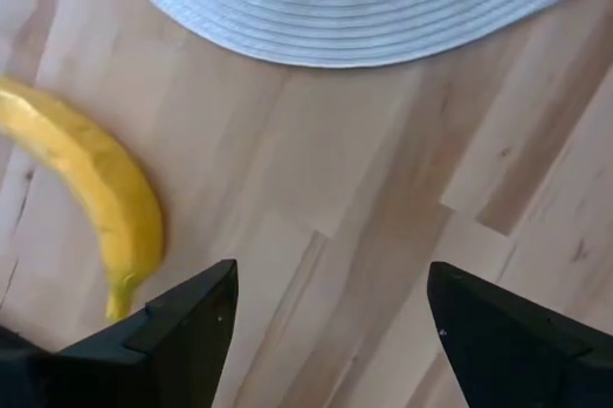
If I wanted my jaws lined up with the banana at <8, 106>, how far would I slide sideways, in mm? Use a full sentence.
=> The TCP must translate sideways to align with the banana at <8, 106>, by 186mm left.
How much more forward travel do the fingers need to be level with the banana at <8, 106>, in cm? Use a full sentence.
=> The axial distance from the jaws to the banana at <8, 106> is 13.1cm.
